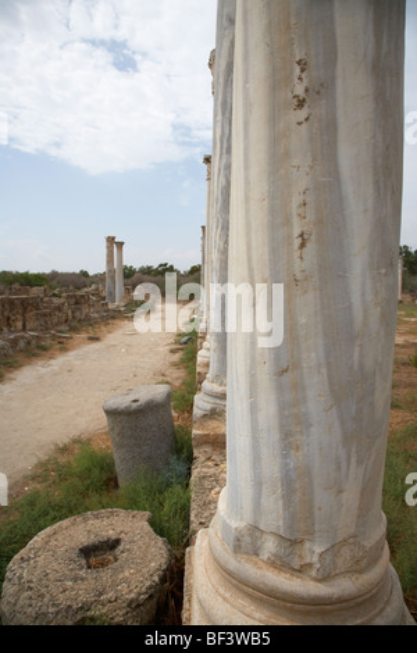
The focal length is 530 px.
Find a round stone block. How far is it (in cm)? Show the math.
Pixel: (141, 430)
Endpoints: (132, 480), (146, 385)
Size in the image = sqrt((146 - 132)^2 + (480 - 385)^2) = 96 px
Physical size ≈ 70.0 cm
Depth = focal length * physical size / size in the image = 530 * 70.0 / 96 = 386.5 cm
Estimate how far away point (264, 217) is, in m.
1.886
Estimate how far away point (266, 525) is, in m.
1.955
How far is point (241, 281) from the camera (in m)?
1.949
